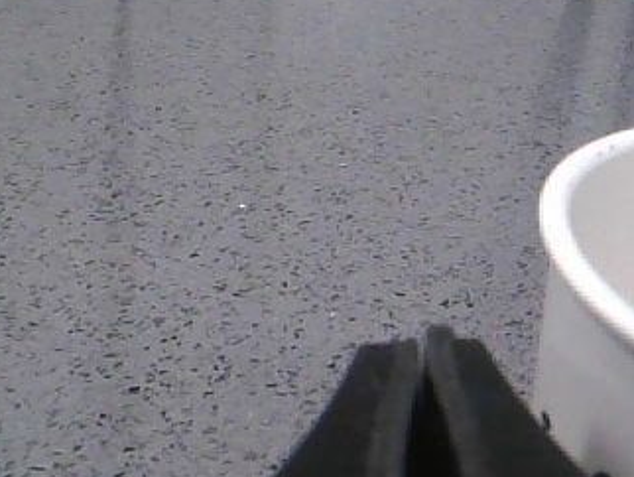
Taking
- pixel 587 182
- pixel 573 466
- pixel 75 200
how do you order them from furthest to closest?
pixel 75 200 > pixel 587 182 > pixel 573 466

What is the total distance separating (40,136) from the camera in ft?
1.212

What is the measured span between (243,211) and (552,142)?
133 millimetres

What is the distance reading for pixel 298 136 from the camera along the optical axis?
37.4 centimetres

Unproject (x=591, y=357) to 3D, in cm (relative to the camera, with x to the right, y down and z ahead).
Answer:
(3.5, 1.5, 12.2)

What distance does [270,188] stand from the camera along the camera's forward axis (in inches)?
13.14

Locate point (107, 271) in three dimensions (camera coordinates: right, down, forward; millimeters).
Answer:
(-59, 9, 285)

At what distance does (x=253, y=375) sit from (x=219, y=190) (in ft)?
0.339

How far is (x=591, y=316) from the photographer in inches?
4.72

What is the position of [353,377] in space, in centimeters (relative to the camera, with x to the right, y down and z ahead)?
(0.4, 1.5, 10.7)

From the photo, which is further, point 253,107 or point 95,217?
point 253,107

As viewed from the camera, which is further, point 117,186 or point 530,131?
point 530,131

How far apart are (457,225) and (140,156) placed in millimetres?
119

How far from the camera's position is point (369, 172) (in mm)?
346

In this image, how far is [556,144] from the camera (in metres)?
0.372

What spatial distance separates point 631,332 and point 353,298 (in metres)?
0.163

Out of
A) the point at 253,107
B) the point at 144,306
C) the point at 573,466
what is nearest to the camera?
the point at 573,466

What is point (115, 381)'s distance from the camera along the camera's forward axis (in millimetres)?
241

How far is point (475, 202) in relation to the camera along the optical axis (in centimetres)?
32.7

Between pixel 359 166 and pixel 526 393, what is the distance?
0.137 metres

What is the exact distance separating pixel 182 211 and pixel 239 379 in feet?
0.301

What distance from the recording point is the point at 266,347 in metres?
0.253

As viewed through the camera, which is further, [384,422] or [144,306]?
[144,306]
